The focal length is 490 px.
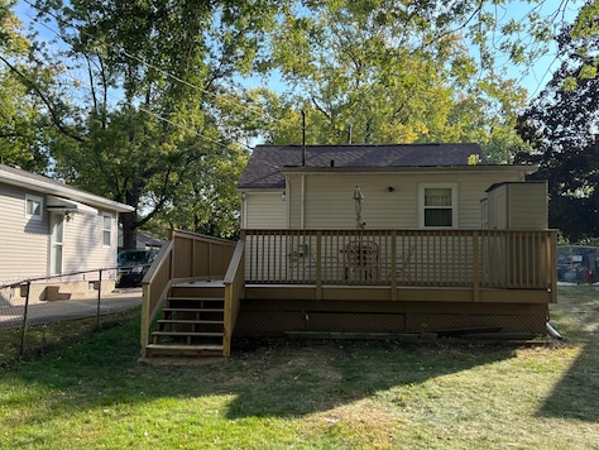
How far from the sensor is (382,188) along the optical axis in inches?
421

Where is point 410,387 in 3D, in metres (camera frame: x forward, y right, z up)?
(5.67, 1.29, -1.89)

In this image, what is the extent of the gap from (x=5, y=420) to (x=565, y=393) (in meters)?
5.70

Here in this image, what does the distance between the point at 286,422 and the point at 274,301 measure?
4.01 meters

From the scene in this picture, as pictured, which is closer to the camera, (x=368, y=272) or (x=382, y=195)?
(x=368, y=272)

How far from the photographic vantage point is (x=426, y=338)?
8166 mm

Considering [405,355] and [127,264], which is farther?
[127,264]

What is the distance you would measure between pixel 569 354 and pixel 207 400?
5420 millimetres

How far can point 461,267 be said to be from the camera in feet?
27.0

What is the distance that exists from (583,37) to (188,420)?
6.32m

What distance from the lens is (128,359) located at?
278 inches

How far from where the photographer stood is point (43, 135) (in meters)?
24.3

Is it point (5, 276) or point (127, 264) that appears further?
point (127, 264)

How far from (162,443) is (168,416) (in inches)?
27.5

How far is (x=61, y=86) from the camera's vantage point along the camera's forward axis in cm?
2386

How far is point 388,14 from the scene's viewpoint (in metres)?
6.41

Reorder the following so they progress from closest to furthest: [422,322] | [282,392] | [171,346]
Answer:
[282,392]
[171,346]
[422,322]

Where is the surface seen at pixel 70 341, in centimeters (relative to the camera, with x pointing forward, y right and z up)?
(770, -359, -183)

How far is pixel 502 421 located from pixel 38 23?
885 inches

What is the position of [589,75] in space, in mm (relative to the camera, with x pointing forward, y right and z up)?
(6297, 3728, 1922)

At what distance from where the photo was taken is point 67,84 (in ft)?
78.7

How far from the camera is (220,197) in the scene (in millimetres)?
28894

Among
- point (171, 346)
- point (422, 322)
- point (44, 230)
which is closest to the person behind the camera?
point (171, 346)
